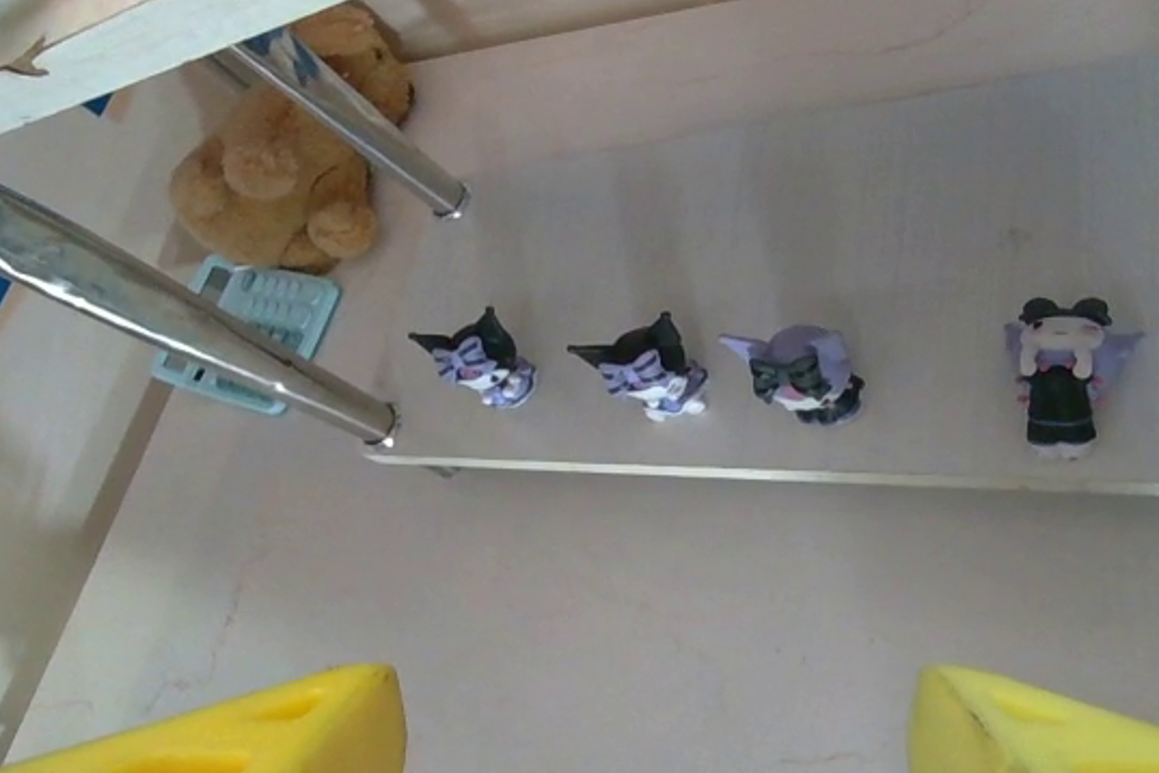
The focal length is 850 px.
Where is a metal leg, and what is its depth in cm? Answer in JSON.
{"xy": [14, 236], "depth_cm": 33.9}
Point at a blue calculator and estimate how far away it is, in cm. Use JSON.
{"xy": [288, 305], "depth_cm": 69.4}
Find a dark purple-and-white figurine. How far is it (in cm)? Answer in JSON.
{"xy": [801, 370], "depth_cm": 33.1}
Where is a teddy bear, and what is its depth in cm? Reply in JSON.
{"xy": [273, 193], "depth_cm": 62.7}
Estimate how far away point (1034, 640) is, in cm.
36.3
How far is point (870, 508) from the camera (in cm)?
41.9
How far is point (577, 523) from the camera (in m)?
0.499
